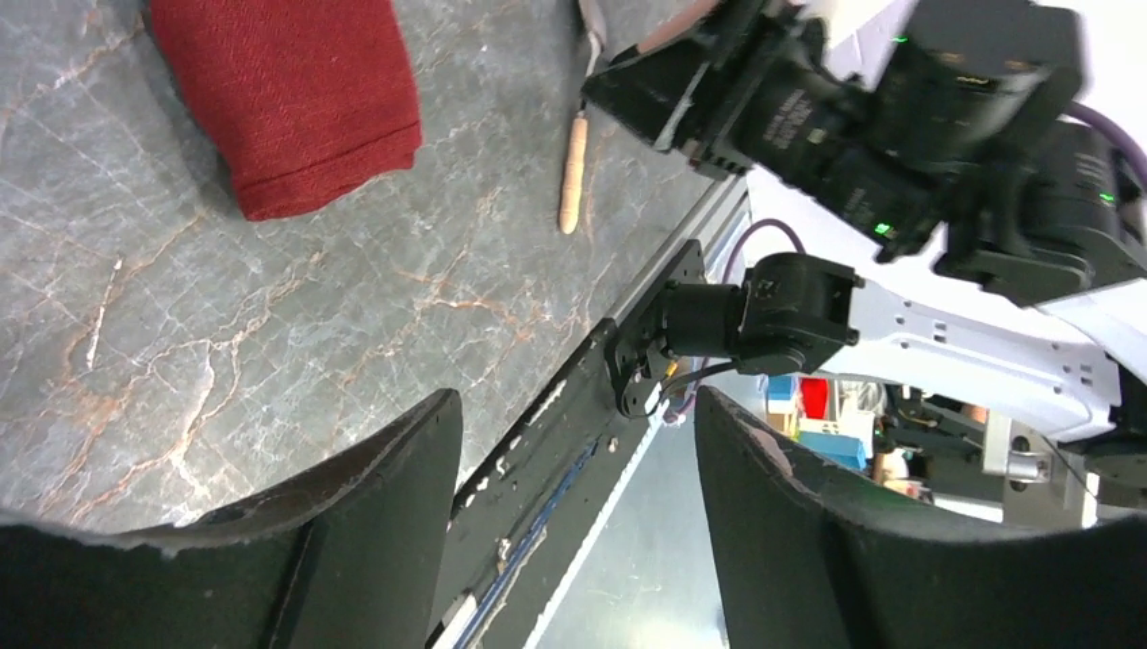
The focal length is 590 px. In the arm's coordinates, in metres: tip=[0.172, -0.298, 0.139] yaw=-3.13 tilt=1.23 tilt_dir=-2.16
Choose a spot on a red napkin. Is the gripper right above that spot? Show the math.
Red napkin: at (288, 66)
Spot straight below the gripper: (280, 378)
Gap right in the picture ~ -0.016 m
Gap up in the picture ~ 0.103 m
Picture right, in the arm's axes = (cos(yaw), sin(yaw)) = (cos(-3.13), sin(-3.13)) = (-1.000, -0.012)
Picture up, in the arm's axes = (-sin(yaw), cos(yaw)) = (0.012, -1.000)
Move = gap right * picture right + gap up * picture up = -0.016 * (-1.000, -0.012) + 0.103 * (0.012, -1.000) = (0.017, -0.103) m
Target = tip + move = (0.172, -0.298) + (0.017, -0.103) = (0.189, -0.401) m
Distance to move = sqrt(0.017**2 + (-0.103)**2) = 0.104 m
Lined up (within 0.02 m)? 0.104 >= 0.02, so no
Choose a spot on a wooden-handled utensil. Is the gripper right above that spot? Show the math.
Wooden-handled utensil: at (579, 148)
Spot straight below the gripper: (280, 378)
Gap right in the picture ~ 0.196 m
Gap up in the picture ~ 0.136 m
Picture right, in the arm's axes = (cos(yaw), sin(yaw)) = (cos(-3.13), sin(-3.13)) = (-1.000, -0.012)
Picture up, in the arm's axes = (-sin(yaw), cos(yaw)) = (0.012, -1.000)
Move = gap right * picture right + gap up * picture up = 0.196 * (-1.000, -0.012) + 0.136 * (0.012, -1.000) = (-0.194, -0.138) m
Target = tip + move = (0.172, -0.298) + (-0.194, -0.138) = (-0.022, -0.436) m
Distance to move = sqrt((-0.194)**2 + (-0.138)**2) = 0.238 m
Lined up (within 0.02 m)? 0.238 >= 0.02, so no
